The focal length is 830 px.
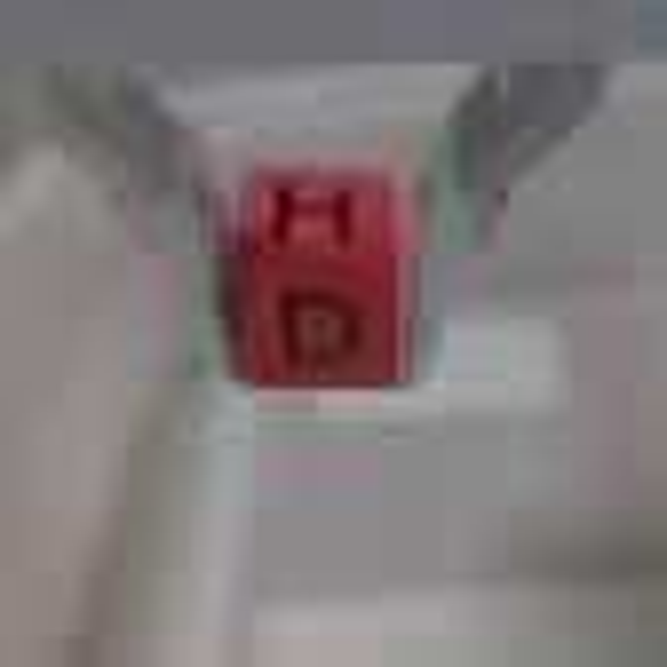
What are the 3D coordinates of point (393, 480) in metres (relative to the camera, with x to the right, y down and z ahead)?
(0.017, 0.049, 0.280)

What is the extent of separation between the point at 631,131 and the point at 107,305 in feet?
0.674

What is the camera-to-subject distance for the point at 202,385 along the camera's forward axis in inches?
13.27

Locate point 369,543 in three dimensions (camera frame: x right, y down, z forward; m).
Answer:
(0.009, 0.066, 0.263)

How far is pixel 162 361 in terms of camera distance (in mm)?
349

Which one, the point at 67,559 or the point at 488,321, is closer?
the point at 67,559

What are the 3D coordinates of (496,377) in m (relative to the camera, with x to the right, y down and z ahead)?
(0.057, 0.016, 0.307)

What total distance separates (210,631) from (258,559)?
0.086 feet

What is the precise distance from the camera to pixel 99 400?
312mm

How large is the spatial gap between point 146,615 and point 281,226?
0.152 meters

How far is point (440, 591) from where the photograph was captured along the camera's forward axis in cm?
24.7

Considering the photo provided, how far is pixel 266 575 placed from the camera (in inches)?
10.33

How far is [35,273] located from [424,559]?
0.530ft

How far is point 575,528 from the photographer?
0.837 ft

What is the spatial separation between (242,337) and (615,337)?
0.610ft

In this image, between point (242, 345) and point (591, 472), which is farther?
point (591, 472)

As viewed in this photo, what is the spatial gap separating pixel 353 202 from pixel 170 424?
0.177 metres

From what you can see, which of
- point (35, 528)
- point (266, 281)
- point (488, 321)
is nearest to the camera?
point (266, 281)

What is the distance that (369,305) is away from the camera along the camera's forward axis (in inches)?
6.62

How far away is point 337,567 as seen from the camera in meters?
0.259

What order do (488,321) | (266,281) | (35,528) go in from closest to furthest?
1. (266,281)
2. (35,528)
3. (488,321)

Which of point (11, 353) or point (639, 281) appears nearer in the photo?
point (11, 353)

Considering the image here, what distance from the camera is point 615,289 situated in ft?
1.090
